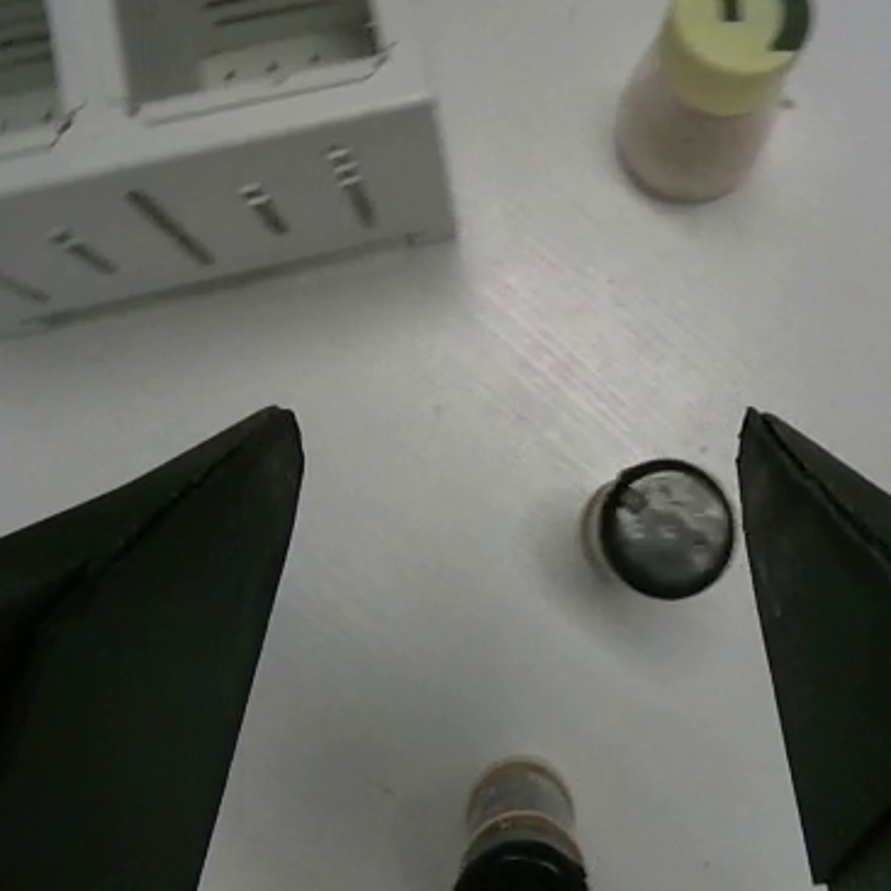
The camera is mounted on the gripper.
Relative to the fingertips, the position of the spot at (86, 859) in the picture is lower.
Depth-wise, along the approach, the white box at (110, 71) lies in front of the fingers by 146 mm.
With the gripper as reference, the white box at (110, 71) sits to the left.
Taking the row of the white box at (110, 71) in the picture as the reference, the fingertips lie below it.
